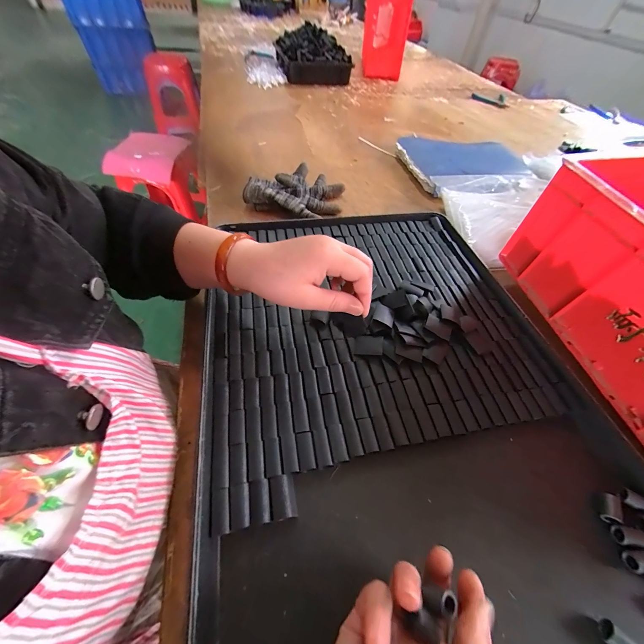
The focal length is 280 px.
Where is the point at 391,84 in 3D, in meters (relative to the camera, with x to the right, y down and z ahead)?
(0.276, -0.942, 1.109)

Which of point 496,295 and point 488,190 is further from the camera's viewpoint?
point 488,190

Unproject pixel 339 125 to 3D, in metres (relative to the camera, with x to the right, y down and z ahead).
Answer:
(0.048, -0.548, 0.777)

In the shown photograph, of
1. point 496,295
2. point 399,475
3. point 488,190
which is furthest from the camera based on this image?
point 488,190

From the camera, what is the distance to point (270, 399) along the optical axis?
28.2 cm

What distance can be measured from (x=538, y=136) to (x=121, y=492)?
129.0cm

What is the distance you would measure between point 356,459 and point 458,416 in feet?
0.37

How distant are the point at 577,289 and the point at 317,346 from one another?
1.018 feet

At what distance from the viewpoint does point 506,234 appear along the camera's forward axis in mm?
457

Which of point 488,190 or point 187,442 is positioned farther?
point 488,190

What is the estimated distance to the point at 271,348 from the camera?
0.32 meters

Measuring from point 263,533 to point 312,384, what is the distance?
13.2 cm

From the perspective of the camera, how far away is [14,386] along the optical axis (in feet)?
0.51

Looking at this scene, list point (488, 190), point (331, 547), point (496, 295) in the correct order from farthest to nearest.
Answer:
point (488, 190) > point (496, 295) > point (331, 547)

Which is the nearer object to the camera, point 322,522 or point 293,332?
point 322,522

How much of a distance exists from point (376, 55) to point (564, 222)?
118.0cm

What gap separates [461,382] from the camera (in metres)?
0.30

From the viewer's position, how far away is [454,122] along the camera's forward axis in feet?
2.97

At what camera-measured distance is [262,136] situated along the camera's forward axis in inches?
28.76

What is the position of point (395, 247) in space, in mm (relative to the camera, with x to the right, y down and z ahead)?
(117, -119, 446)

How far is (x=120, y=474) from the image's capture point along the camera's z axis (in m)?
0.19

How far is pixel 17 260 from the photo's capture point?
0.558ft

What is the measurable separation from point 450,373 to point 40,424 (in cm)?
33.9
